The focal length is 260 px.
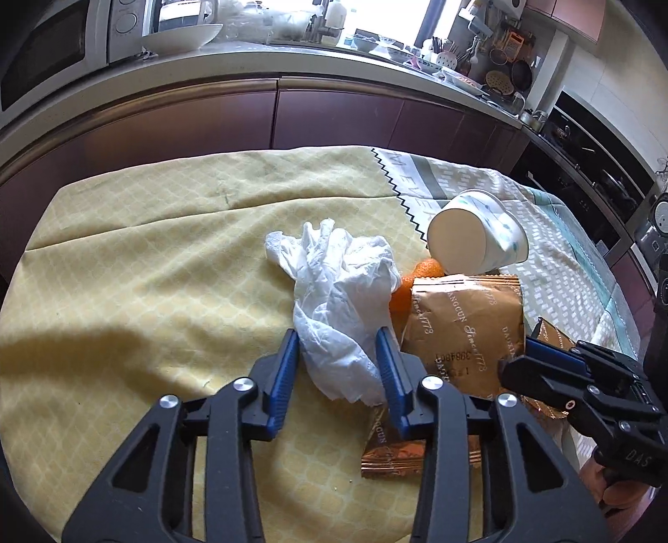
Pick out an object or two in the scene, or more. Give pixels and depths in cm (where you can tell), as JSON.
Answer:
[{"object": "yellow cloth", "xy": [146, 259], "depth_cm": 12.8}, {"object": "paper cup", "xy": [476, 234], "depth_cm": 15.1}, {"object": "crumpled white tissue", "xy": [342, 293], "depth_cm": 11.4}, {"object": "gold wrapper", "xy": [468, 326], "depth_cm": 10.2}, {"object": "orange peel", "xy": [422, 272]}]

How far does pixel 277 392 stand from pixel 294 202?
0.14m

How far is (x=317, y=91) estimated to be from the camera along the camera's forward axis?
0.40m

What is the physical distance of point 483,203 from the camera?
18.6 centimetres

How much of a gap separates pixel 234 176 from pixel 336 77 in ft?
1.21

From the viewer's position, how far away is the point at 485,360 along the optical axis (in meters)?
0.10

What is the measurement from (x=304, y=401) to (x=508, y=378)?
0.314 feet

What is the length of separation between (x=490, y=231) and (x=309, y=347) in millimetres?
132

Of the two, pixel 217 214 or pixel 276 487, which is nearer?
pixel 276 487

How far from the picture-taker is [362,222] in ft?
0.64

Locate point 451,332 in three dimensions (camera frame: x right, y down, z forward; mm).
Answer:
(51, 27, 104)

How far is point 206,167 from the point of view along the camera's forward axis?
19.4 centimetres

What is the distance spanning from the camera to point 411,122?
60.1 cm

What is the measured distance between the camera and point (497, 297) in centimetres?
10.2

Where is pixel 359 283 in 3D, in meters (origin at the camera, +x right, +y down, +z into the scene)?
(0.010, 0.006, 0.114)

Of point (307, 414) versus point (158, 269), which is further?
point (158, 269)

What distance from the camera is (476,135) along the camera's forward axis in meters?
0.84

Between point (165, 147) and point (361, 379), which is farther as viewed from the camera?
point (165, 147)
